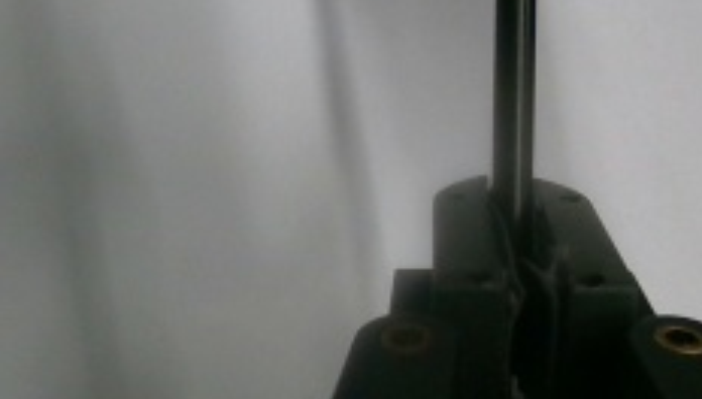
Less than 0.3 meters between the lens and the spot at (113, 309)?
Yes.
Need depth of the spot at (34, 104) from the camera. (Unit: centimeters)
About 13.4 centimeters.
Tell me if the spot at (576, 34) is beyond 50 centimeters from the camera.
No.
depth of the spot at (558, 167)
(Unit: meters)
About 0.231 meters.
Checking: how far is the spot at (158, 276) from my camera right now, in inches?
About 5.7 inches.
